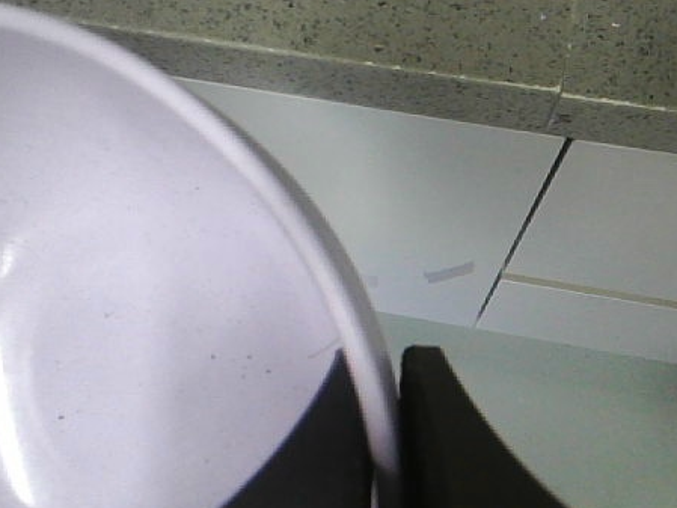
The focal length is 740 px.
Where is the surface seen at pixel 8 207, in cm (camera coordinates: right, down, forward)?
(-6.6, -1.0, 15.7)

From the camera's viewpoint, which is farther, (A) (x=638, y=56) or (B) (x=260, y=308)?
(A) (x=638, y=56)

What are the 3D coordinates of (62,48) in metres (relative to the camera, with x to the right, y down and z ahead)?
(-0.045, -0.034, 0.126)

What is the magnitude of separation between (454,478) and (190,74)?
0.993ft

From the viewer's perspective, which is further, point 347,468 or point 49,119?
point 49,119

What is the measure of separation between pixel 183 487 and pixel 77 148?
2.81 inches

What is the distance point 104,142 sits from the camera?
0.465ft

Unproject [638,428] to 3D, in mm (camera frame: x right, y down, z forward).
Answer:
(399, 233, 989)

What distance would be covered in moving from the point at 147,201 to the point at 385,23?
0.216 m

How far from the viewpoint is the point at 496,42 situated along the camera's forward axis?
12.82 inches

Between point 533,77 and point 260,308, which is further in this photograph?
point 533,77

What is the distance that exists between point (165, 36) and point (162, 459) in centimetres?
23.1

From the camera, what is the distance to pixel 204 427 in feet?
0.517

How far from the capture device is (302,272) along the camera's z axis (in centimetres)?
13.7

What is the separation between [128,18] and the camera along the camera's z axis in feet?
1.135

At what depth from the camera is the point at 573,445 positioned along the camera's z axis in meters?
1.006

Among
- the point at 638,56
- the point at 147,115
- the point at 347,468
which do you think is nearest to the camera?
the point at 347,468

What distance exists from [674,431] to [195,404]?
3.193 ft

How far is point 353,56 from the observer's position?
0.329m

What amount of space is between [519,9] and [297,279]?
9.44 inches

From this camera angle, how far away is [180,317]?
0.511ft

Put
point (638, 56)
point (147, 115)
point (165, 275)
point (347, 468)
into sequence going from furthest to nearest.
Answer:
point (638, 56), point (165, 275), point (147, 115), point (347, 468)

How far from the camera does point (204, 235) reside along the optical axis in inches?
5.73
